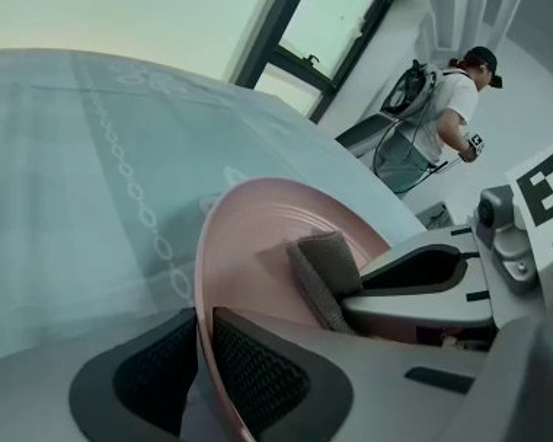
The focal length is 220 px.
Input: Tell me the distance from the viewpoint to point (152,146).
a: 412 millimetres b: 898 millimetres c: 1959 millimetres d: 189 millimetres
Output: d
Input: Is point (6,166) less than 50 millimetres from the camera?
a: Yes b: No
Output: b
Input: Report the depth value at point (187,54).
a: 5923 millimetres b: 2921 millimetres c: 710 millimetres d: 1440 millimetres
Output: c
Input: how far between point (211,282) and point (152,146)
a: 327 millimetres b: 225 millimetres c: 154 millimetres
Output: c
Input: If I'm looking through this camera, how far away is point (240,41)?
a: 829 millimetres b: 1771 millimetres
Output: a
